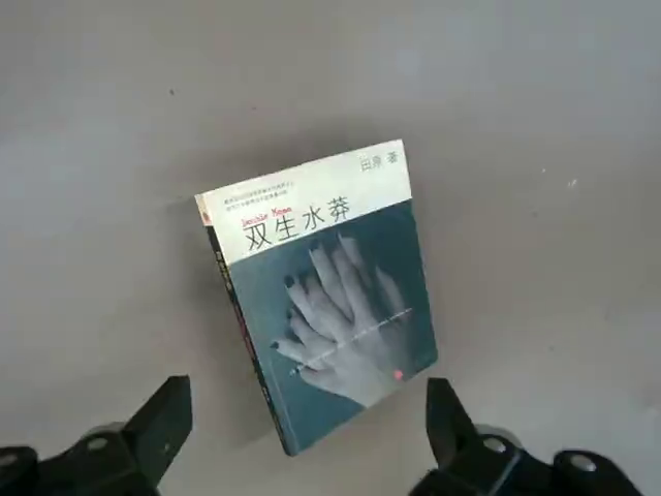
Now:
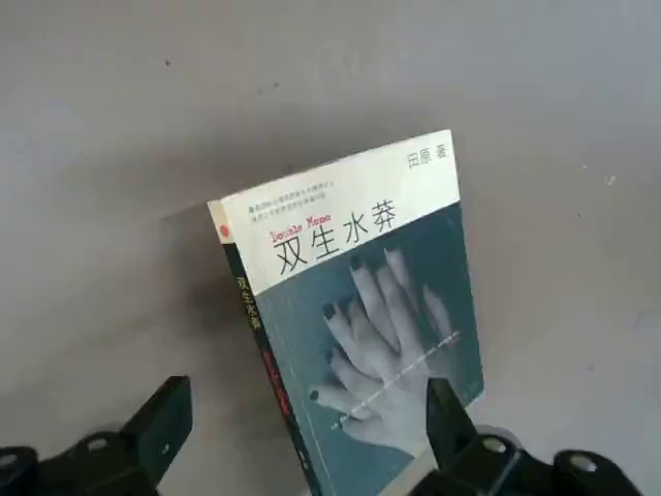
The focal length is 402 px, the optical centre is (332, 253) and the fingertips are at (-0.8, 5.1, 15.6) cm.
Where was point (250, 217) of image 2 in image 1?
[225, 207]
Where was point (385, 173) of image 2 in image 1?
[340, 175]
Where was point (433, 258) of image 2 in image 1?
[385, 245]
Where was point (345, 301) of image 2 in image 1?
[304, 275]
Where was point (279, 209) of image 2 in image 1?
[249, 201]
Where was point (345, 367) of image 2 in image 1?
[303, 327]
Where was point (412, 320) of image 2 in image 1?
[365, 295]
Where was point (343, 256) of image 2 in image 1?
[302, 239]
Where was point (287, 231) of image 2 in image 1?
[255, 219]
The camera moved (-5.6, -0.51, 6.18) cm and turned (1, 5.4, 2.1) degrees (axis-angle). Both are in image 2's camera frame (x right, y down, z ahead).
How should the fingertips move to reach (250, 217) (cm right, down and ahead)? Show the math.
Same point in image 1: (225, 207)
Lens distortion: small
Without the rotation = (225, 207) rotated by (-1, -5.4, -2.1) degrees = (182, 218)
Disparity in x = 182 − 250 = -68 px
Pixels from centre = 182 − 332 = -150 px
Depth = (focal length × move right − pixels from centre × move ahead) ÷ disparity = (402 × (-5.6) − (-150) × 6.18) ÷ (-68) = (-2251.2 − (-927)) ÷ (-68) = -1324.2 ÷ (-68) = 19.5 cm
Right of the camera = (x − centre x) × depth ÷ focal length = (250 − 332) × 19.5 ÷ 402 = -4.0 cm
Down from the camera = (y − centre y) × depth ÷ focal length = (217 − 253) × 19.5 ÷ 402 = -1.7 cm
Offset = (right, down, depth) − fingertips = (-4.0, -1.7, 19.5) − (-0.8, 5.1, 15.6) = (-3.2, -6.8, 3.9) cm
Between the fingers? no
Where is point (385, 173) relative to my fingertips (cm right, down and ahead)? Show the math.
Same point in image 1: (340, 175)
Lens distortion: small
Without the rotation = (340, 175) rotated by (-1, -5.4, -2.1) degrees = (299, 182)
Disparity in x = 299 − 385 = -86 px
Pixels from centre = 299 − 332 = -33 px
Depth = (focal length × move right − pixels from centre × move ahead) ÷ disparity = (402 × (-5.6) − (-33) × 6.18) ÷ (-86) = (-2251.2 − (-203.94)) ÷ (-86) = -2047.26 ÷ (-86) = 23.8 cm
Right of the camera = (x − centre x) × depth ÷ focal length = (385 − 332) × 23.8 ÷ 402 = 3.1 cm
Down from the camera = (y − centre y) × depth ÷ focal length = (173 − 253) × 23.8 ÷ 402 = -4.7 cm
Offset = (right, down, depth) − fingertips = (3.1, -4.7, 23.8) − (-0.8, 5.1, 15.6) = (3.9, -9.8, 8.2) cm
Between the fingers? no
